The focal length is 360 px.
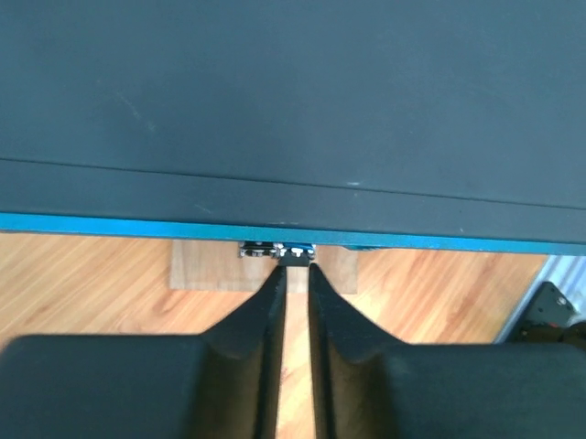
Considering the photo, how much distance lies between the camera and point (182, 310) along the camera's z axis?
0.395 metres

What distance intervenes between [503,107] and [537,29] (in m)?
0.046

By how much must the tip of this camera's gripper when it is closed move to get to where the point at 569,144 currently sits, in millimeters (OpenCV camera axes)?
(124, -56, 11)

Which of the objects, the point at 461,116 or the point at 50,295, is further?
the point at 50,295

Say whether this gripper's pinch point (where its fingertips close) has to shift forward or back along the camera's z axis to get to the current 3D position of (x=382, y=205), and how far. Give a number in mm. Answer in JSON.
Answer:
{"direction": "back", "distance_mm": 18}

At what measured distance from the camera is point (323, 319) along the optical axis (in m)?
0.088

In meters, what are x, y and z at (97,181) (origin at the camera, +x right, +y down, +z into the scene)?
(-0.060, -0.012, 0.106)

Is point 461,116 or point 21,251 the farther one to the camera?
point 21,251

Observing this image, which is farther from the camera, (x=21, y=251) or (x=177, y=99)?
(x=21, y=251)

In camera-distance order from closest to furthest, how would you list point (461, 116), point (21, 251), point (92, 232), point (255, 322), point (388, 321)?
point (255, 322) < point (92, 232) < point (461, 116) < point (21, 251) < point (388, 321)

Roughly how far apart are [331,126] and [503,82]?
0.085 m

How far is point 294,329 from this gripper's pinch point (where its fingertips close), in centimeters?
29.9

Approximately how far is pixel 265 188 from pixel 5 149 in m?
0.076

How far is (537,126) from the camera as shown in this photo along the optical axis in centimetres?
15.7

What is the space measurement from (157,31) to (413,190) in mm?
105

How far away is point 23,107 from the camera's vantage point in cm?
10.2

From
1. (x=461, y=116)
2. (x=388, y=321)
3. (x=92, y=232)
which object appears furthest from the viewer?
(x=388, y=321)

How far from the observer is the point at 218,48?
0.120m

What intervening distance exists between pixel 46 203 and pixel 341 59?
0.357ft

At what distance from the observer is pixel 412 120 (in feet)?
0.456

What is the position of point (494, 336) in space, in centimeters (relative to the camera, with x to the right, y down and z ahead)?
(28.2, 16.4, 51.0)

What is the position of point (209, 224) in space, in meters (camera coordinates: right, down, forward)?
(-0.029, 0.001, 0.116)

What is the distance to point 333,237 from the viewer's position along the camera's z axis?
0.127 m

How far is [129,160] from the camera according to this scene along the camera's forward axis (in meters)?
0.109

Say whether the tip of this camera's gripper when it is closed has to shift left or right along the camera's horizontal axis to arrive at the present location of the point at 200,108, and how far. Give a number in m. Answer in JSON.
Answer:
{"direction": "left", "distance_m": 0.031}

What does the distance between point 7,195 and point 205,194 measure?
0.054 meters

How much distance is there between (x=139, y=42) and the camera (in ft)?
0.373
